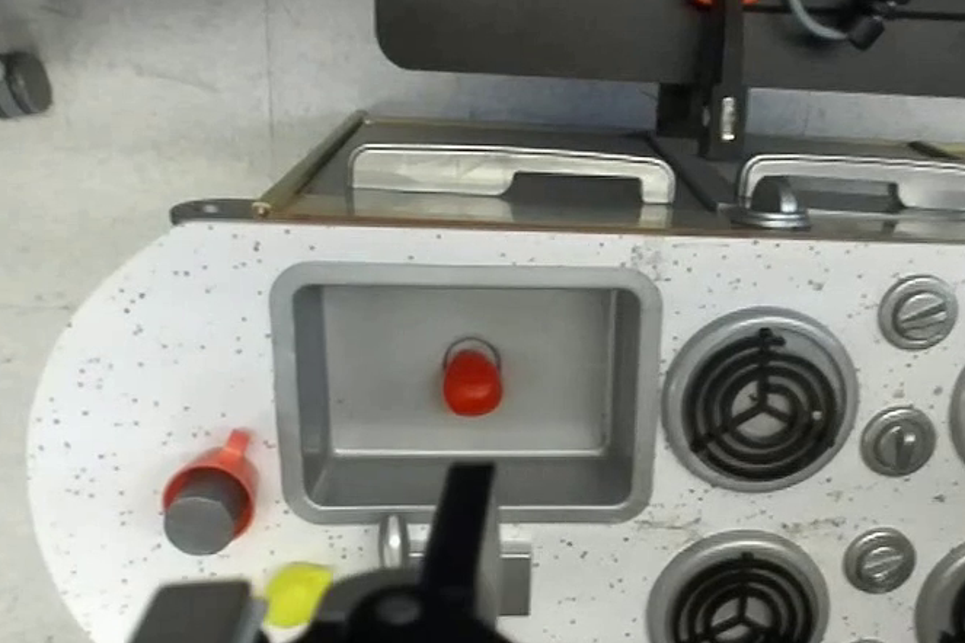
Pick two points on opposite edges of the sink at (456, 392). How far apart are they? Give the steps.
Real size ≈ 25.2 cm
Edges: (274, 392), (658, 392)
Apparent size = 658 - 274 = 384 px
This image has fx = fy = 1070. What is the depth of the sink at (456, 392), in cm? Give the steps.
Distance from the camera = focal length × real size / apparent size = 1070 × 25.2 / 384 = 70.2 cm
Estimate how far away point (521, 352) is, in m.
0.773
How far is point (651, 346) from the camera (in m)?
0.700
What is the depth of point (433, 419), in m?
0.787
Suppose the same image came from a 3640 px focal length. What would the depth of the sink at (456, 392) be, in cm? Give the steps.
Distance from the camera = focal length × real size / apparent size = 3640 × 25.2 / 384 = 238.9 cm
